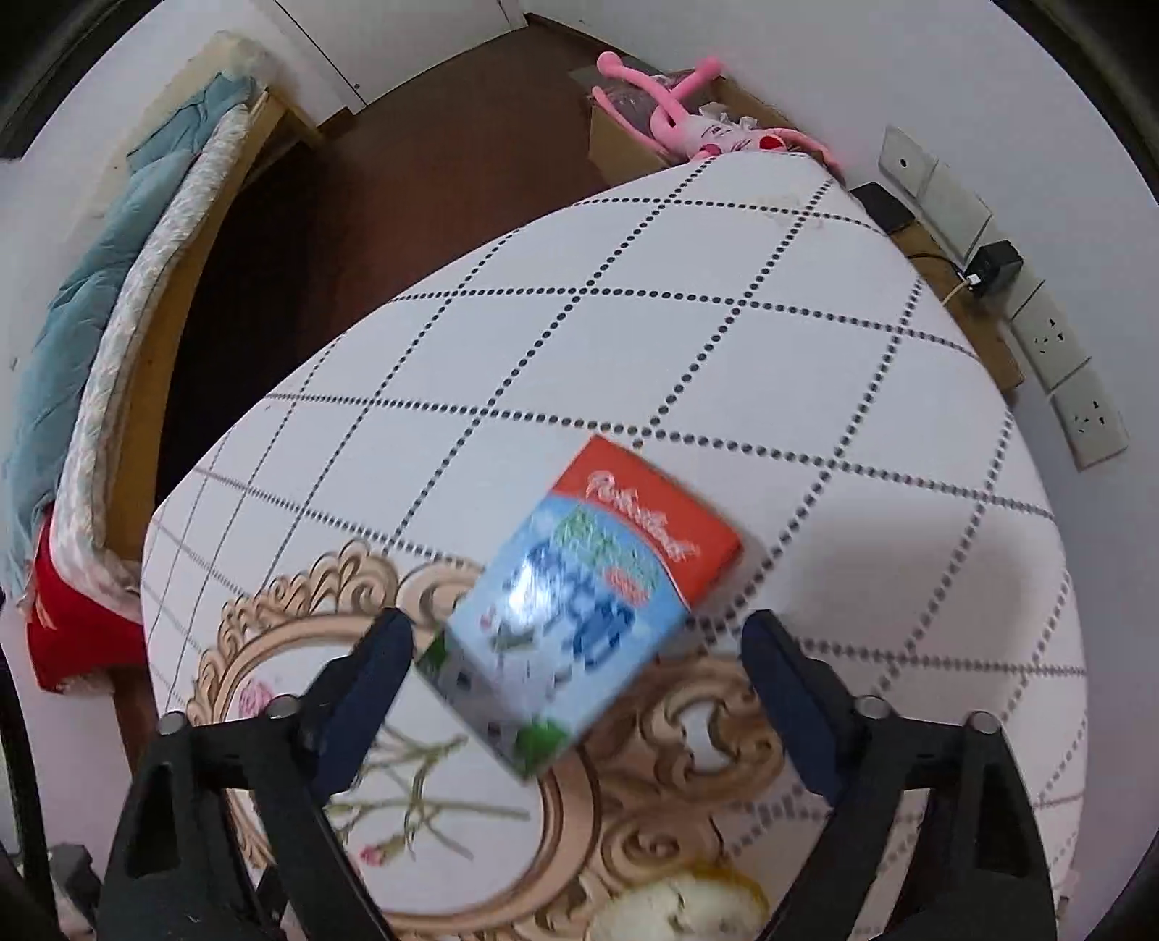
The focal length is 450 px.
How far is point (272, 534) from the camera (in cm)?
18.9
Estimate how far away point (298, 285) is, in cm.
97.1
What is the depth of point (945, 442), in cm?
11.2
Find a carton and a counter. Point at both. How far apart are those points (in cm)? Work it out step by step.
Carton: at (579, 608), depth ≈ 10.5 cm
Counter: at (651, 326), depth ≈ 15.2 cm
Difference across the image ≈ 9.1 cm
Depth difference = 15.2 − 10.5 = 4.7 cm
Distance = √(difference across the image² + depth difference²) = √(9.1² + 4.7²) = 10.2 cm
